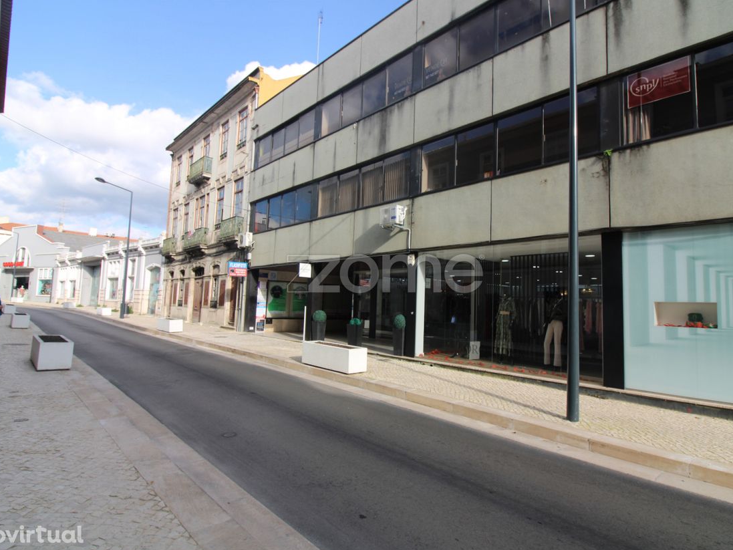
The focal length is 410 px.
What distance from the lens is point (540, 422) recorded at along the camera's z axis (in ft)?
19.9

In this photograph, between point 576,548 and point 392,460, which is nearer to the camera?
point 576,548

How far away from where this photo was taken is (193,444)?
518 centimetres

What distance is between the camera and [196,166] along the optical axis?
2753cm

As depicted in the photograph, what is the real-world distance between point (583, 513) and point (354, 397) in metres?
4.98

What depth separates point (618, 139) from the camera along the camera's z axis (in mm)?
8136

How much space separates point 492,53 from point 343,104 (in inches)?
271

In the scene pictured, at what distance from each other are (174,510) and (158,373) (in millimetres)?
7147

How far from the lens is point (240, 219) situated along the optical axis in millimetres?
22362

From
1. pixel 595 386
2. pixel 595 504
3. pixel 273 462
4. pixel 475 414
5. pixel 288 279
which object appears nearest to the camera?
pixel 595 504

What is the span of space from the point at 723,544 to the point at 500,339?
7857 millimetres

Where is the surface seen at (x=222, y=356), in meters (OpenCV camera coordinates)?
(-4.56, 2.58, 13.26)

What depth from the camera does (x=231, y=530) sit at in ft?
10.5

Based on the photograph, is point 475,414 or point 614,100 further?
point 614,100

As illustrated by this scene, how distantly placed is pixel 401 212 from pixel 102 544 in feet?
34.6

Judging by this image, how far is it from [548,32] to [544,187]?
3719mm

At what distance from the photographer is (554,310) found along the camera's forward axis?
32.2 ft

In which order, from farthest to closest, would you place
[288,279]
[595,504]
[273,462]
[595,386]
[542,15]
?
[288,279]
[542,15]
[595,386]
[273,462]
[595,504]

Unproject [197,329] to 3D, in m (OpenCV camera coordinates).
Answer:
(-8.99, 2.88, 22.35)

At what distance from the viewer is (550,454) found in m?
5.22

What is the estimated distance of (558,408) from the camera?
692 cm

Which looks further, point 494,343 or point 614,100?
point 494,343

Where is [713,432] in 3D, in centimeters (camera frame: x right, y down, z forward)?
(505, 229, 574)
